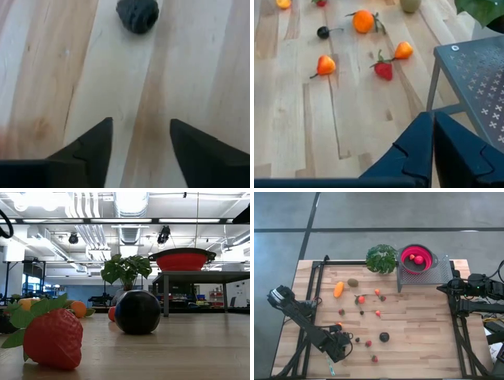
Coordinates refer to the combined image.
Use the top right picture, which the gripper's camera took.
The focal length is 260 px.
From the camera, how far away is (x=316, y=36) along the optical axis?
54.7 cm

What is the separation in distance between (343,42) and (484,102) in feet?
1.14

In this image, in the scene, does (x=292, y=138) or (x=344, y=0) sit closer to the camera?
(x=292, y=138)

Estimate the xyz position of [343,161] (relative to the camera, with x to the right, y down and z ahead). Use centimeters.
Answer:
(-4.7, 9.2, 36.9)

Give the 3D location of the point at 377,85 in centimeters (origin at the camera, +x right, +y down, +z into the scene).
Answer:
(-0.1, -1.5, 45.4)

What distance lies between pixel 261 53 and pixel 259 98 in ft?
0.37

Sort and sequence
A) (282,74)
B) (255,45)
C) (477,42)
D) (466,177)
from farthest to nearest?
(255,45), (282,74), (477,42), (466,177)

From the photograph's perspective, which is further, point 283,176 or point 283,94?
point 283,94

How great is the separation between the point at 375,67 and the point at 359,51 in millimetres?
72

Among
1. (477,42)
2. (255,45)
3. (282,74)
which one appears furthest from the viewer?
(255,45)

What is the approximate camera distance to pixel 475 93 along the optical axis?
0.26m

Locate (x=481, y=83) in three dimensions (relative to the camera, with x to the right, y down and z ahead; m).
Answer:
(0.110, -0.011, 0.269)

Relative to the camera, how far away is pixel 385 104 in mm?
428

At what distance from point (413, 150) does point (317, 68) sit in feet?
1.37

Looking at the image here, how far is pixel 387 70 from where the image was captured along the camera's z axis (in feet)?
1.49

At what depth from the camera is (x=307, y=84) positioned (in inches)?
18.21

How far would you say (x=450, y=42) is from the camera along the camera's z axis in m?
0.52

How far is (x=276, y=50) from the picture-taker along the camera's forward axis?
20.57 inches

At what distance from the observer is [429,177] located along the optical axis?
6.1cm

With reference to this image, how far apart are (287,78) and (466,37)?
1.181 ft

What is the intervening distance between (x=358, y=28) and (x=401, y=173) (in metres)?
0.51

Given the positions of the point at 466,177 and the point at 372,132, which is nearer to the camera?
the point at 466,177

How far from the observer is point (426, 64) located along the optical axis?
484 millimetres
